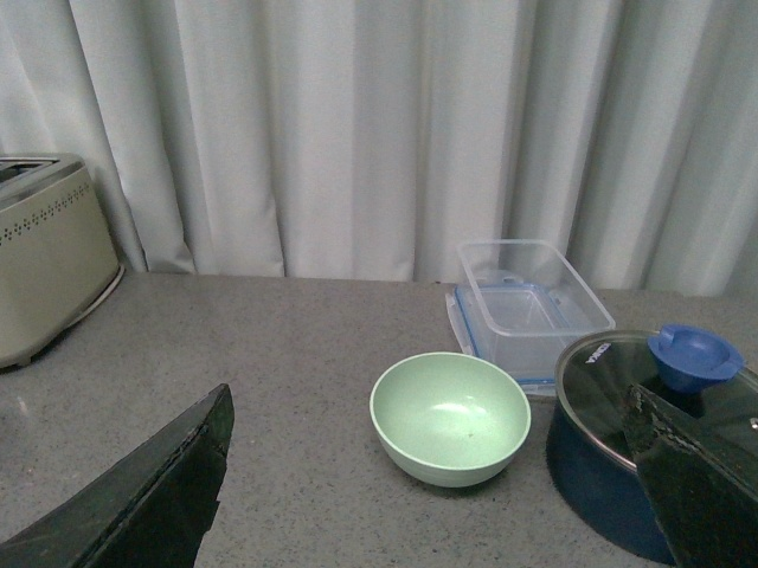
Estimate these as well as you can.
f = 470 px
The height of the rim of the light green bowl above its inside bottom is 5.2 centimeters.
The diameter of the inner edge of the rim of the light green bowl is 12.4 centimeters.
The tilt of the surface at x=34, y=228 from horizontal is 89 degrees.
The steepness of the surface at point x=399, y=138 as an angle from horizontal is 90 degrees.
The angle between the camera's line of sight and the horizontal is 30 degrees.
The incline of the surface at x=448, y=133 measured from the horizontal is 89 degrees.
